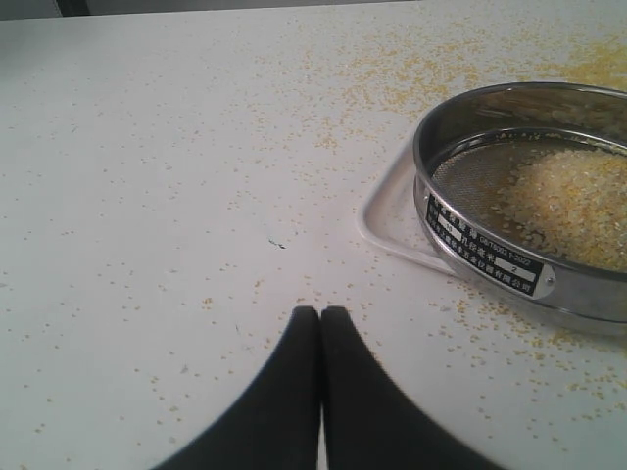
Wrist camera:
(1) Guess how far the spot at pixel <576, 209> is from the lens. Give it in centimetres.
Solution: 32.1
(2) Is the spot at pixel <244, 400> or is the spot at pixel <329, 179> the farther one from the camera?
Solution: spot at pixel <329, 179>
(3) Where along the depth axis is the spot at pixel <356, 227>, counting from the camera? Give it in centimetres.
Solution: 33.7
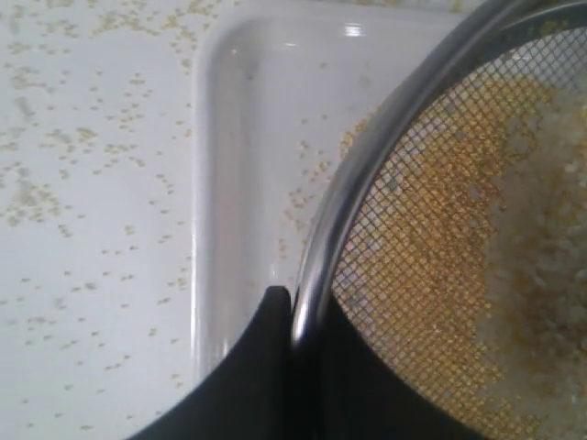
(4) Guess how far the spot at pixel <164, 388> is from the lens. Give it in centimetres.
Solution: 18.4
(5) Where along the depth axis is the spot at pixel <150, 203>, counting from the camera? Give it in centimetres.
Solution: 17.8
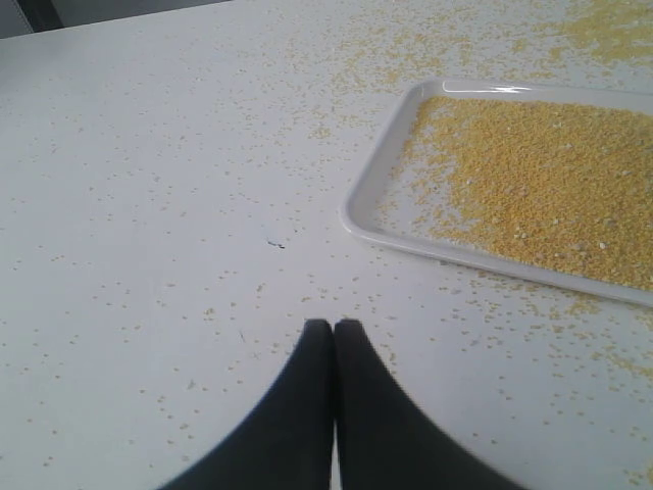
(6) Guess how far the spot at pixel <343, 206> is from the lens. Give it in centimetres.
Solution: 33.2
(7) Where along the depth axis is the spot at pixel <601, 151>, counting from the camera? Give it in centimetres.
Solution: 33.8
